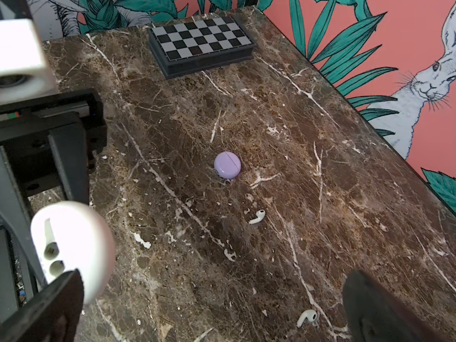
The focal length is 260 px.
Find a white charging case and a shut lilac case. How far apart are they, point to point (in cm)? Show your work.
White charging case: at (73, 248), depth ≈ 12.2 cm
Shut lilac case: at (227, 164), depth ≈ 47.5 cm
Offset across the image ≈ 9.3 cm
Depth offset = 47.5 − 12.2 = 35.3 cm
Distance = √(offset across the image² + depth offset²) = √(9.3² + 35.3²) = 36.5 cm
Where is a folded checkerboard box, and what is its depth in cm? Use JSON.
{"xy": [201, 44], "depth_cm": 62.3}
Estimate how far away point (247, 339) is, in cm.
35.5
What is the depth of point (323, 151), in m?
0.562
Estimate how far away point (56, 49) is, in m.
0.576
